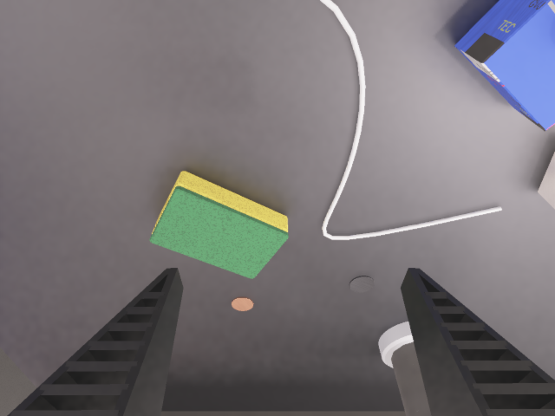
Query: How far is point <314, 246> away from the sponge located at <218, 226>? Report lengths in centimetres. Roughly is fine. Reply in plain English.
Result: The distance from point <314, 246> to the sponge located at <218, 226> is 10 cm.
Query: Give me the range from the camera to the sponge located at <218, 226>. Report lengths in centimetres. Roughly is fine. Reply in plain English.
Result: Measured from the camera, the sponge located at <218, 226> is 27 cm away.
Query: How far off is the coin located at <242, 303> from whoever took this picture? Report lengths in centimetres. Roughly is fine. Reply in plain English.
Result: The depth of the coin located at <242, 303> is 38 cm.
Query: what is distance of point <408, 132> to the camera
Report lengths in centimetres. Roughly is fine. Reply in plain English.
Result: Looking through the camera, point <408, 132> is about 25 cm away.
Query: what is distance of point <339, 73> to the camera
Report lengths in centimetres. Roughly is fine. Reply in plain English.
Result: From the viewpoint of this photo, point <339, 73> is 22 cm away.
